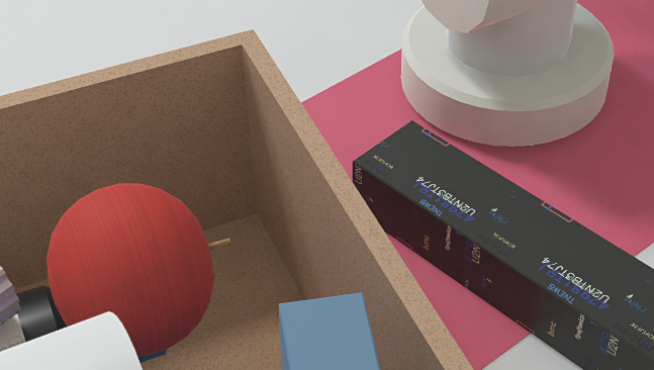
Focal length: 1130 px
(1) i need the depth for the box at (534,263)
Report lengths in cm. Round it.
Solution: The distance from the camera to the box at (534,263) is 55 cm.
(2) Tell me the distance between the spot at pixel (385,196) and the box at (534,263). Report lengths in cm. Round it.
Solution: The segment joining the spot at pixel (385,196) and the box at (534,263) has a length of 9 cm.
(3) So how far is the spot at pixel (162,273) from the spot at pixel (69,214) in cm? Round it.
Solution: The spot at pixel (162,273) and the spot at pixel (69,214) are 5 cm apart.
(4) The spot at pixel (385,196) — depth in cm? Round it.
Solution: From the lens, the spot at pixel (385,196) is about 60 cm away.
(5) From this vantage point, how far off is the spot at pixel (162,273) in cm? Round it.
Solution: From the lens, the spot at pixel (162,273) is about 43 cm away.
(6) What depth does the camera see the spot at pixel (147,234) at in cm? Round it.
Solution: The image puts the spot at pixel (147,234) at a depth of 43 cm.
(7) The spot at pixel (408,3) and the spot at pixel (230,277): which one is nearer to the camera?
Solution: Comparing the spot at pixel (408,3) with the spot at pixel (230,277), the nearer to the camera is the spot at pixel (230,277).
